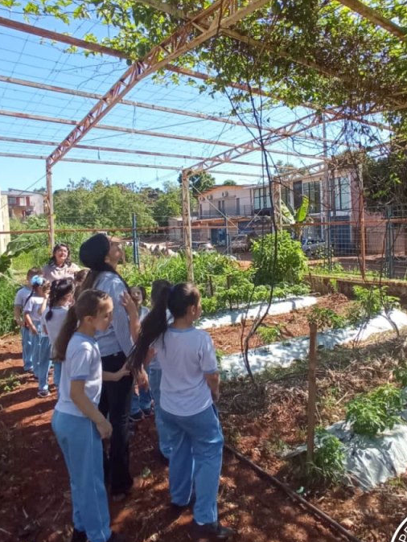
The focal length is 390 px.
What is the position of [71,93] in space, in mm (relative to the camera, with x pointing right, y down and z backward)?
(-2093, -2838, -6226)

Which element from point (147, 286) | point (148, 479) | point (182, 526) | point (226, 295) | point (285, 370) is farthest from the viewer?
point (147, 286)

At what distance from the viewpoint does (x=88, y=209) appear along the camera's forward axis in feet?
101

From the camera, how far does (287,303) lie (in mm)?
8366

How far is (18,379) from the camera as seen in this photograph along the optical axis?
18.2ft

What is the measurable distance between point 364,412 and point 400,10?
3493mm

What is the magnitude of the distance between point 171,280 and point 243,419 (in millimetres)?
6586

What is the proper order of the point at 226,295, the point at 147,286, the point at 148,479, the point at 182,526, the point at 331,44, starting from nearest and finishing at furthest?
1. the point at 182,526
2. the point at 148,479
3. the point at 331,44
4. the point at 226,295
5. the point at 147,286

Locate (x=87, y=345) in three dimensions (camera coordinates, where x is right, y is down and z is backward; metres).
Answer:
(-0.62, 0.39, -2.22)

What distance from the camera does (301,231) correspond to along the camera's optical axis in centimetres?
1248

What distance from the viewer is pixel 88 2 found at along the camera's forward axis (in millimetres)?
3497

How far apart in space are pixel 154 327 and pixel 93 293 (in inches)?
17.1

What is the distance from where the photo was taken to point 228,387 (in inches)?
187

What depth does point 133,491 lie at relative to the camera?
308 centimetres

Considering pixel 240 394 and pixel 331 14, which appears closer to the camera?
pixel 331 14

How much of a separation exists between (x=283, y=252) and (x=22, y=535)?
311 inches

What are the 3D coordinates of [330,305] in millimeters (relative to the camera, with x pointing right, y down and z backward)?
(2793, 728, -8557)

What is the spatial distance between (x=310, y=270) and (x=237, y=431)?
8.08 m

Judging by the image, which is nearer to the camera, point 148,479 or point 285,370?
point 148,479

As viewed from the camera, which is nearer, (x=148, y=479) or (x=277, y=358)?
(x=148, y=479)

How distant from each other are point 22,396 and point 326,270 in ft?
28.0

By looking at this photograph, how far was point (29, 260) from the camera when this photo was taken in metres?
12.5

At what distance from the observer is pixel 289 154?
5.35m
